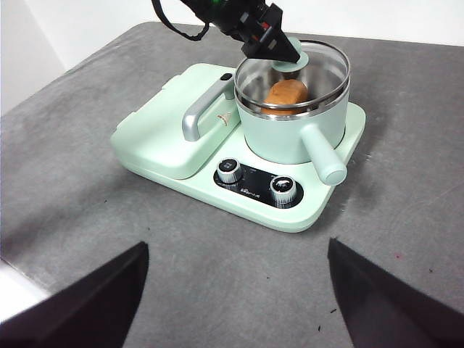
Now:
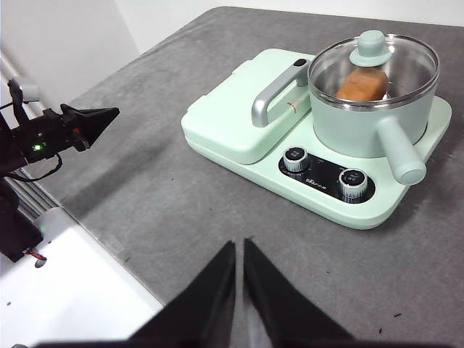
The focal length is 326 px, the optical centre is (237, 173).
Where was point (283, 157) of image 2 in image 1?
[217, 170]
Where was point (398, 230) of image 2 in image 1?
[328, 230]
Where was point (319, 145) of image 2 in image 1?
[250, 155]
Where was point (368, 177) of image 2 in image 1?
[296, 183]
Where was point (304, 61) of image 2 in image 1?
[230, 75]
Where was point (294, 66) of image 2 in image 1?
[221, 80]
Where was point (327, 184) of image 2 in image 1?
[260, 192]
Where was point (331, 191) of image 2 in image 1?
[264, 198]
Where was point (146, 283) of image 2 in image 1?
hidden
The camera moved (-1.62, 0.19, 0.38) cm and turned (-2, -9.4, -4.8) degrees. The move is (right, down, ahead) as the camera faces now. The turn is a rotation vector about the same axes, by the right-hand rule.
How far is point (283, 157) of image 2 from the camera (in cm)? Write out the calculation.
Match in image 1: (217, 170)
Lens distortion: small
With the camera's turn undone = (217, 170) rotated by (2, 9.4, 4.8) degrees = (271, 159)
Shift in x = 271 - 283 = -12 px
Pixels from centre = 271 - 237 = 34 px
Depth = (focal length * move right - pixels from centre * move ahead) / shift = (326 * (-1.62) - 34 * 0.38) / (-12) = (-528.12 - 12.92) / (-12) = -541.04 / (-12) = 45.1 cm
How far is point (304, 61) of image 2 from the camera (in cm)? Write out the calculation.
Match in image 1: (230, 75)
Lens distortion: small
With the camera's turn undone = (230, 75) rotated by (2, 9.4, 4.8) degrees = (293, 63)
Shift in x = 293 - 304 = -11 px
Pixels from centre = 293 - 237 = 56 px
Depth = (focal length * move right - pixels from centre * move ahead) / shift = (326 * (-1.62) - 56 * 0.38) / (-11) = (-528.12 - 21.28) / (-11) = -549.4 / (-11) = 49.9 cm
